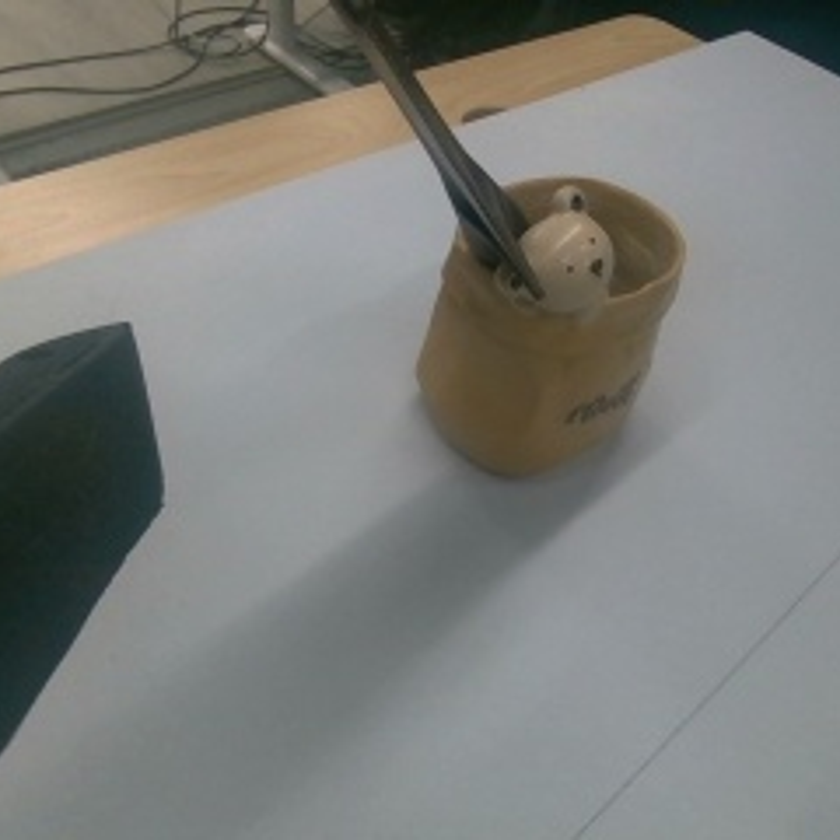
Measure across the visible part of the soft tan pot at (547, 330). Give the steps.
Physical size ~ 7.5 cm
Opposite edges: (442, 288), (650, 362)
Size in the image = sqrt((650 - 442)**2 + (362 - 288)**2) = 221 px
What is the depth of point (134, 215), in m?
0.380
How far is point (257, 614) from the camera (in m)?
0.229
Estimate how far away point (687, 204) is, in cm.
41.3
